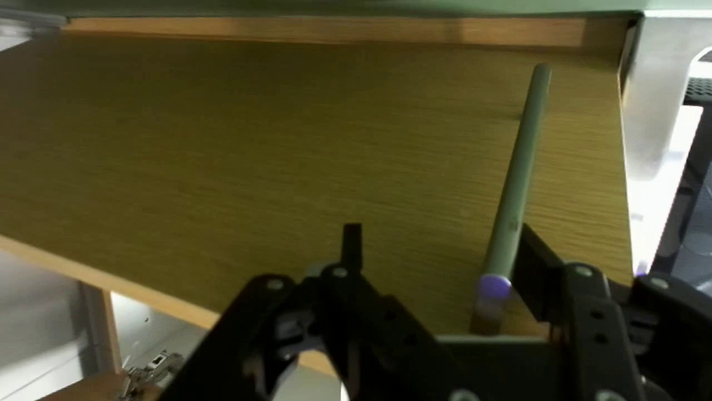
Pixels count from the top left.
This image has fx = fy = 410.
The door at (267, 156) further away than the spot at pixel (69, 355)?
No

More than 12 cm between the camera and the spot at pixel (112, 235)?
Yes

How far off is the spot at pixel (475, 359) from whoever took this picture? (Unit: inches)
3.5 in

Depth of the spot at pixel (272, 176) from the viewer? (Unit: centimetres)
23.2 cm

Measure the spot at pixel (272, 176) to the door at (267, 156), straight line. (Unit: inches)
0.9 in

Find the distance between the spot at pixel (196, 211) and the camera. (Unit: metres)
0.213 m

